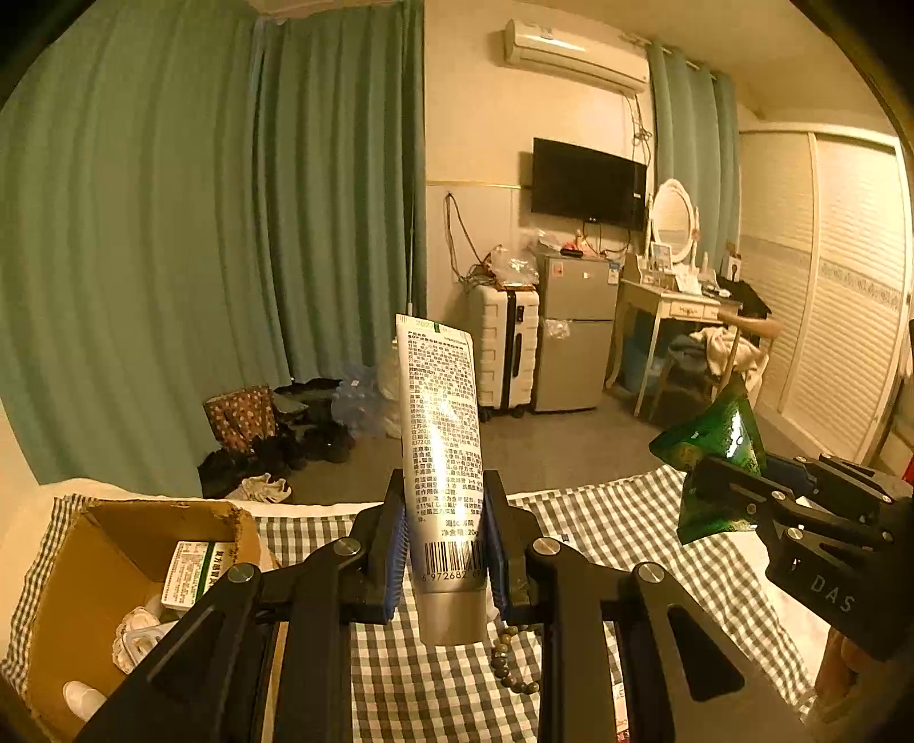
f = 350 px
In reality, the white tube located at (439,419) is 2 centimetres wide.
